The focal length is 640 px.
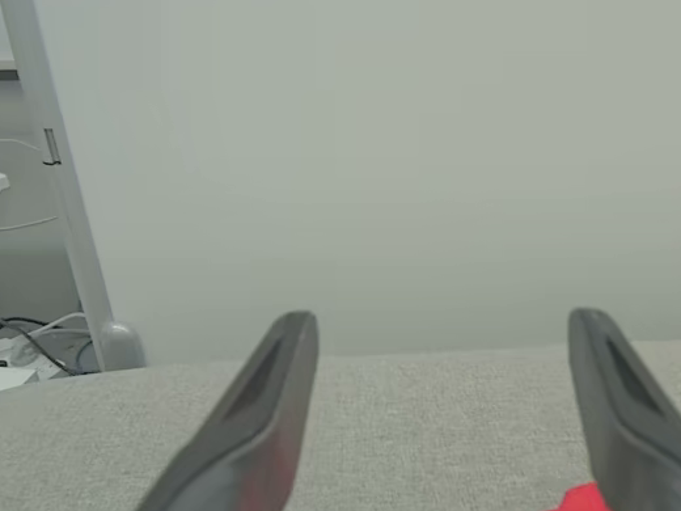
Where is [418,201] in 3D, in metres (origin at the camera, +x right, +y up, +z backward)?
(0.076, 0.053, -0.620)

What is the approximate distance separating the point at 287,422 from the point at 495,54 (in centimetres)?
52.7

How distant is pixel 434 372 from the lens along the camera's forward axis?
0.425 meters

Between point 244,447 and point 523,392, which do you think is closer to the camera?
point 244,447

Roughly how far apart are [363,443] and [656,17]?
440 mm

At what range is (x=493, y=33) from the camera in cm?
54.4

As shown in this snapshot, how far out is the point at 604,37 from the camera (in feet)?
1.768

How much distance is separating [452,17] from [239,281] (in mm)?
329

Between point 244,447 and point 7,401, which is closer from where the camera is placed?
point 244,447

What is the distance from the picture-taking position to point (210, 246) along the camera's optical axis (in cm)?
65.8

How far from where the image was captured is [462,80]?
565mm

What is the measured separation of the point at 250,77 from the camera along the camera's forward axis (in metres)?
0.578

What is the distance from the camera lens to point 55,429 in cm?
40.1

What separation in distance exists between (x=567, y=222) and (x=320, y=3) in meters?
0.309

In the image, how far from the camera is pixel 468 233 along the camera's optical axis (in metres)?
0.633

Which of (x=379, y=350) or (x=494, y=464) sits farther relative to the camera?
(x=379, y=350)

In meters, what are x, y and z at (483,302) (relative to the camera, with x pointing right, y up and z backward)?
(0.153, -0.049, -0.668)

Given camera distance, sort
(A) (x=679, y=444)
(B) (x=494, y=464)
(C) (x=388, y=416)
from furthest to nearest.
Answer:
(C) (x=388, y=416), (B) (x=494, y=464), (A) (x=679, y=444)

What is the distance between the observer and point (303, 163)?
2.000 feet

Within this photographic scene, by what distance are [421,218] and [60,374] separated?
66.2cm

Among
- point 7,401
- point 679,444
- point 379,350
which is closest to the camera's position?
point 679,444

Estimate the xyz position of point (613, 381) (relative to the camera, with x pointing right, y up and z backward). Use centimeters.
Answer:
(3.7, -1.7, -8.2)
